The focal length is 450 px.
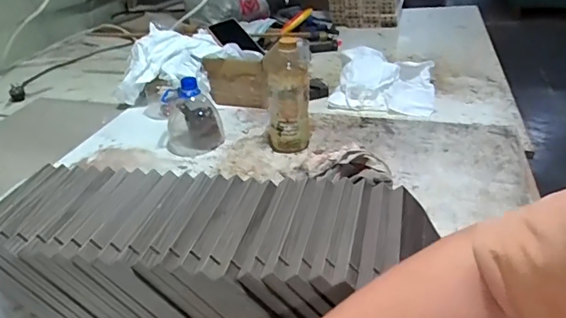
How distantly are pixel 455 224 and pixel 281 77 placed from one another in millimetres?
371

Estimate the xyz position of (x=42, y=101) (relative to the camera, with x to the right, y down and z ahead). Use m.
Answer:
(-0.616, -0.147, 1.160)

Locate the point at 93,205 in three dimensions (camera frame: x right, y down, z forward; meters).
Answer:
(-0.206, 0.051, 0.494)

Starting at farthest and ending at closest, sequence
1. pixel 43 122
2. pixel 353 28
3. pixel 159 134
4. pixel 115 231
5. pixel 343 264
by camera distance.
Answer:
1. pixel 353 28
2. pixel 43 122
3. pixel 159 134
4. pixel 115 231
5. pixel 343 264

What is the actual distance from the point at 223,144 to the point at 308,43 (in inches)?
22.30

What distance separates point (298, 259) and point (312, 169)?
1.057 ft

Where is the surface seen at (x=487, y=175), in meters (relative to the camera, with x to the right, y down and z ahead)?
(0.331, 0.027, 0.737)

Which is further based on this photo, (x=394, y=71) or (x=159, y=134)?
(x=394, y=71)

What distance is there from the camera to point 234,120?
1.003 meters

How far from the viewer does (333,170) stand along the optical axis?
0.703 m

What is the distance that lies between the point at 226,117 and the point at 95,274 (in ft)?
2.025

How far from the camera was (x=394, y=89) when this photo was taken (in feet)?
3.469

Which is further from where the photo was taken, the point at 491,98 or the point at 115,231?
the point at 491,98

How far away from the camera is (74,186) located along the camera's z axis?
1.740 feet

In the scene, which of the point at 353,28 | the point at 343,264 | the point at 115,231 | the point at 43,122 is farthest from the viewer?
the point at 353,28

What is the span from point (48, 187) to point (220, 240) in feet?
0.786

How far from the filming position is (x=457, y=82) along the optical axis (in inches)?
42.50

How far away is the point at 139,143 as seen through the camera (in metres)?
0.943

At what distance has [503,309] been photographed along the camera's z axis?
270mm

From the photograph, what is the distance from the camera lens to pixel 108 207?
1.601ft

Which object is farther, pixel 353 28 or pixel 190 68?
pixel 353 28

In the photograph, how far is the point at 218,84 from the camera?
105.4cm

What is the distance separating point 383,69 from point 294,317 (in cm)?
81.6
